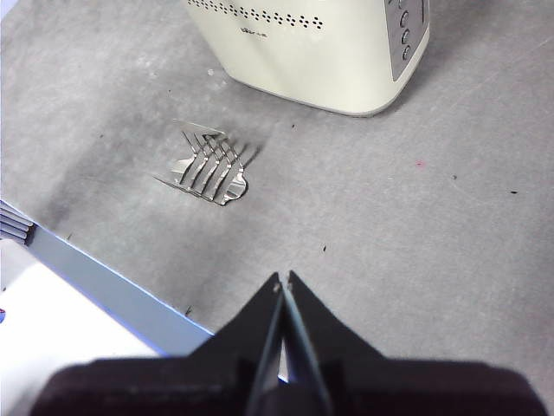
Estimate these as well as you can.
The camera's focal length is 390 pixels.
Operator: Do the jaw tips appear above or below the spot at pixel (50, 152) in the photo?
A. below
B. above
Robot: A
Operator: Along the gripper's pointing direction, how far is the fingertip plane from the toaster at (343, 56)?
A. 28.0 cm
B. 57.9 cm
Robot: A
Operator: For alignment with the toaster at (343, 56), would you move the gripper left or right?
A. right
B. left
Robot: A
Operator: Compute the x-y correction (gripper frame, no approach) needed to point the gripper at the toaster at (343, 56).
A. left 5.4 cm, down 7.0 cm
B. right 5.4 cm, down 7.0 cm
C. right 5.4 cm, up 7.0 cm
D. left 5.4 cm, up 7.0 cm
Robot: C
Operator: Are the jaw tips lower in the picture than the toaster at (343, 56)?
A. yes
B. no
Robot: A
